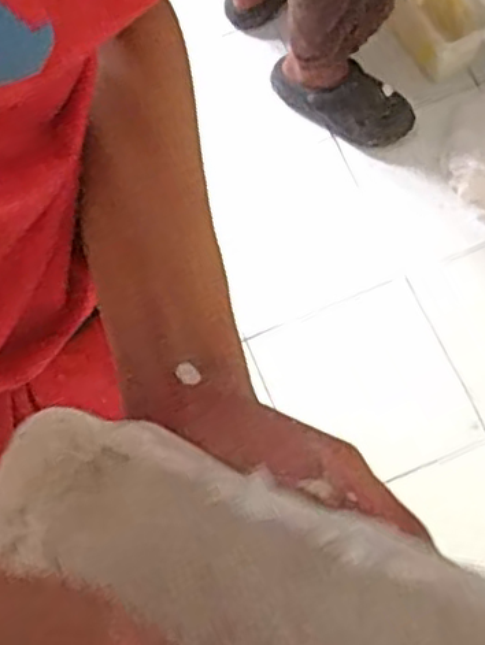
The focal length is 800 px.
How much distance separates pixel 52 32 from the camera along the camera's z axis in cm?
24.0

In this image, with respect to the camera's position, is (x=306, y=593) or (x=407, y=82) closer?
(x=306, y=593)

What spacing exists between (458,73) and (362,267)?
1.457 feet

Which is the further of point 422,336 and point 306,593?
point 422,336

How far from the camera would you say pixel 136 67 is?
34.7 cm

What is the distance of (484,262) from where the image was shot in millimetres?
1432

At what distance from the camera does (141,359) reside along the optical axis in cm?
32.1

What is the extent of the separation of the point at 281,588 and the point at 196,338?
97 millimetres

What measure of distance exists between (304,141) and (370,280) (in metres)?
0.295

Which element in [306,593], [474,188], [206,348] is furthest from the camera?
[474,188]

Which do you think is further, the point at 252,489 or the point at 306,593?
the point at 306,593

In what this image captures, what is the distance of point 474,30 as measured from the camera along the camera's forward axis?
4.771 ft

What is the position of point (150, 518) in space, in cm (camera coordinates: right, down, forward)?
(-3.1, 6.5, 27.6)

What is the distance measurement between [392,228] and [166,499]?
48.93 inches

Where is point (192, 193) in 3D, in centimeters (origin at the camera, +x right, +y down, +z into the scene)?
(-2.2, -5.6, 34.5)

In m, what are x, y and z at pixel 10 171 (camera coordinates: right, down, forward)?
(-0.083, -0.054, 0.284)

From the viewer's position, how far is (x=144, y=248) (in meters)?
0.326

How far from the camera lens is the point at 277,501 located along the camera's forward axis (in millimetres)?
225

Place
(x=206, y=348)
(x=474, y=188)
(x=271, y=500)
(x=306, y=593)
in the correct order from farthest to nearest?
(x=474, y=188) → (x=206, y=348) → (x=306, y=593) → (x=271, y=500)

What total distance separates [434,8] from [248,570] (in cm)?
144.3

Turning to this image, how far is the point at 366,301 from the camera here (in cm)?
145.3

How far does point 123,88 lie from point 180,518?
0.594 feet

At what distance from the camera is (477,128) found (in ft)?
4.534
